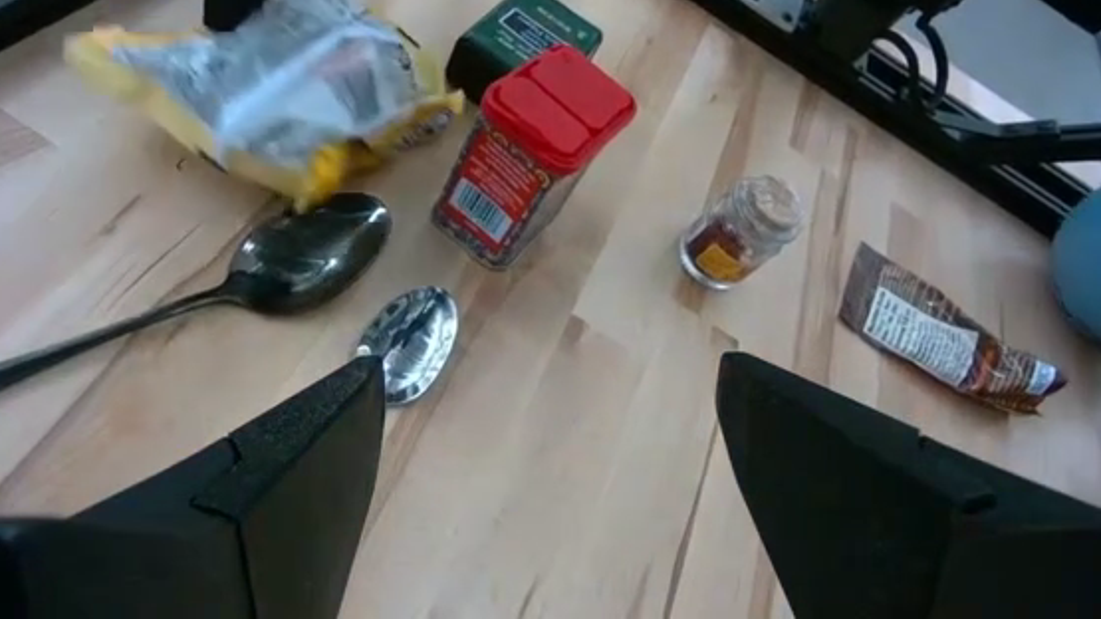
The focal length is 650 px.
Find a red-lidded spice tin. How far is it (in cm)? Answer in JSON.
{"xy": [530, 151], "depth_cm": 24.7}
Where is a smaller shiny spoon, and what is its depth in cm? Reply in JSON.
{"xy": [413, 340], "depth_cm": 26.2}
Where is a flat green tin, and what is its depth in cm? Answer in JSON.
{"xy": [524, 24], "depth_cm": 36.3}
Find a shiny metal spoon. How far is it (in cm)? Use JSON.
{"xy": [175, 304], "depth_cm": 24.4}
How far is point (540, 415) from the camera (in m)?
0.28
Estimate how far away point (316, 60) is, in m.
0.28
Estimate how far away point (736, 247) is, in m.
0.33
